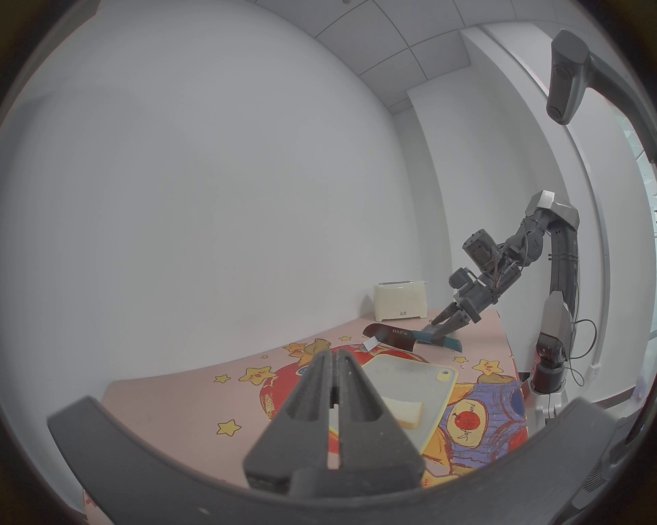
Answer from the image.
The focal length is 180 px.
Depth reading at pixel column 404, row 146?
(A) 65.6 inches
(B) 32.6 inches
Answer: (A) 65.6 inches
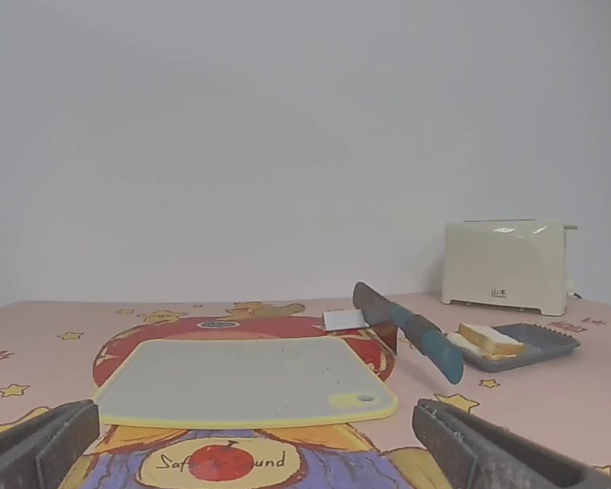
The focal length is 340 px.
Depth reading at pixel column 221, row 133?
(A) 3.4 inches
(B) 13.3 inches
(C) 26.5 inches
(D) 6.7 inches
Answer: (C) 26.5 inches
